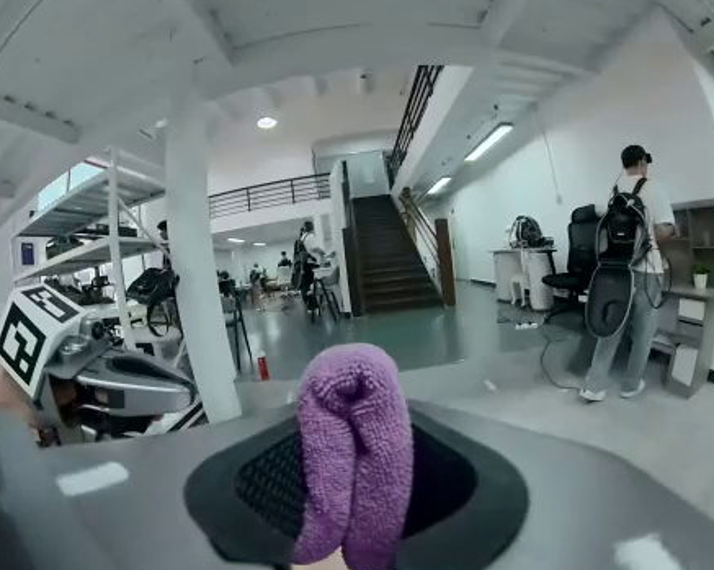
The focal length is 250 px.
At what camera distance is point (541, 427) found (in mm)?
1165

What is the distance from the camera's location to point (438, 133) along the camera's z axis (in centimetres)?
274.0

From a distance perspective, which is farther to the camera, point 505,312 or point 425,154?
point 425,154

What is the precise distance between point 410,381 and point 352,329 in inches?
52.20

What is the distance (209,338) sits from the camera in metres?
1.631

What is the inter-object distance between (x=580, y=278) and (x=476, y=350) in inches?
50.98

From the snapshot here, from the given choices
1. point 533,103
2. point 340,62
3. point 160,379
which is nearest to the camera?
point 160,379

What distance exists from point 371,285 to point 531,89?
11.375 feet

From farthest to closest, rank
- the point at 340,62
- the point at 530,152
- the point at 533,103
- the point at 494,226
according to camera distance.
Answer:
the point at 494,226 > the point at 530,152 > the point at 533,103 > the point at 340,62

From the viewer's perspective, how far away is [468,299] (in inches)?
141.34

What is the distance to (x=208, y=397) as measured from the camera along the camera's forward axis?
1.624 meters

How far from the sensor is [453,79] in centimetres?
190.4

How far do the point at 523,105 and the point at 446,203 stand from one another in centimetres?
296.6

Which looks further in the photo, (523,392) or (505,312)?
(505,312)

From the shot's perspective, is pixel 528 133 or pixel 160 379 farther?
pixel 528 133

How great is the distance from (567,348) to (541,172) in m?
2.270

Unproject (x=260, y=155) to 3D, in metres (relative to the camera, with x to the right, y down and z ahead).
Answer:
(-2.672, -3.557, 6.079)

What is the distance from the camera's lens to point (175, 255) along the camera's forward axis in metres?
1.486

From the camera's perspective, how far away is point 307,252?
4038 millimetres

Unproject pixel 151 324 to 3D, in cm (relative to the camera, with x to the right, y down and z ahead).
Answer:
(-134.6, 26.4, 133.5)

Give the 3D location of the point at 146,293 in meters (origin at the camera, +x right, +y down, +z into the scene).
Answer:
(-1.298, 0.057, 1.251)

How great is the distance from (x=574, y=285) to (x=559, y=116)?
191.4 centimetres

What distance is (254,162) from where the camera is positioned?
20.082 feet
